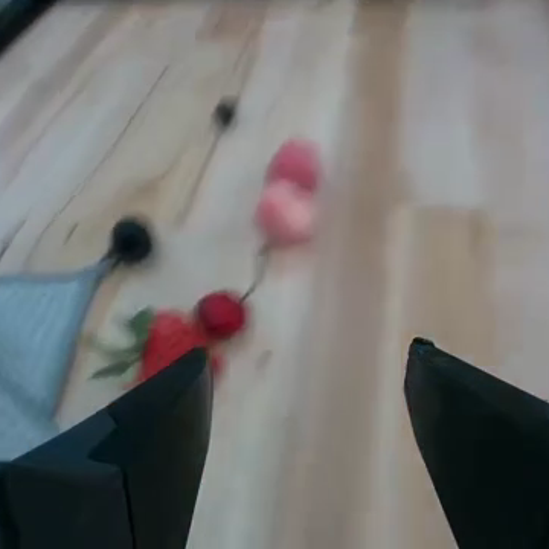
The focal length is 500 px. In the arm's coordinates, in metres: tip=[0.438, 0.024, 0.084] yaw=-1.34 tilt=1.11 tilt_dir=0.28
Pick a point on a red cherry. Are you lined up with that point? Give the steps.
Red cherry: at (221, 314)
Where the gripper would land if it went straight down: (315, 506)
Offset right in the picture ≈ -0.034 m
Offset up in the picture ≈ 0.075 m
Picture right, in the arm's axes = (cos(yaw), sin(yaw)) = (cos(-1.34), sin(-1.34)) = (0.229, -0.973)
Picture up, in the arm's axes = (-sin(yaw), cos(yaw)) = (0.973, 0.229)
Move = offset right · picture right + offset up · picture up = -0.034 · (0.229, -0.973) + 0.075 · (0.973, 0.229) = (0.065, 0.050) m
New position = tip + move = (0.438, 0.024) + (0.065, 0.050) = (0.503, 0.074) m
Length of the move = √(0.065² + 0.050²) = 0.082 m
Lined up (within 0.02 m)? 0.082 ≥ 0.02, so no
